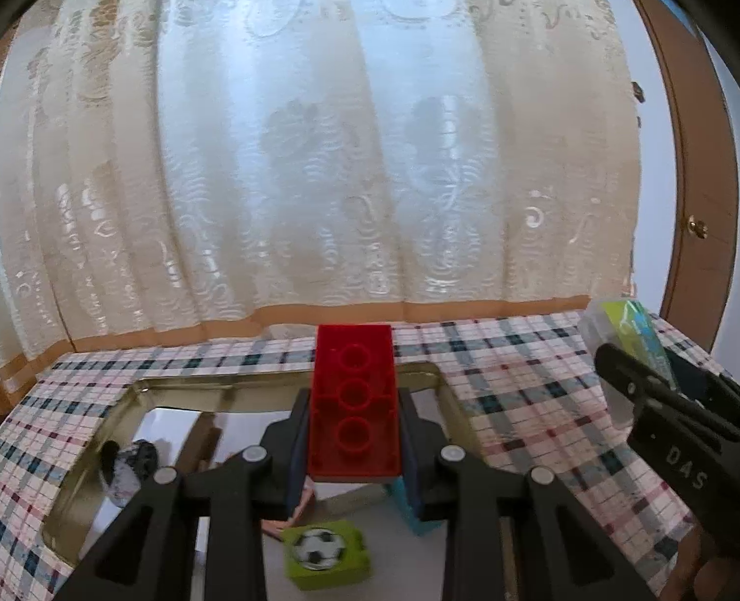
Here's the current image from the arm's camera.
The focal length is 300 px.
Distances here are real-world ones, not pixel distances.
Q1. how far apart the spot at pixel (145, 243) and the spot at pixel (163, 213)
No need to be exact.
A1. The estimated distance from the spot at pixel (163, 213) to the spot at pixel (145, 243) is 5 cm.

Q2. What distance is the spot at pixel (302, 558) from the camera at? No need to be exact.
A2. In camera coordinates, the spot at pixel (302, 558) has a depth of 11 cm.

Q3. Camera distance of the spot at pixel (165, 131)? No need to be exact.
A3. Along the camera's viewing axis, the spot at pixel (165, 131) is 25 cm out.

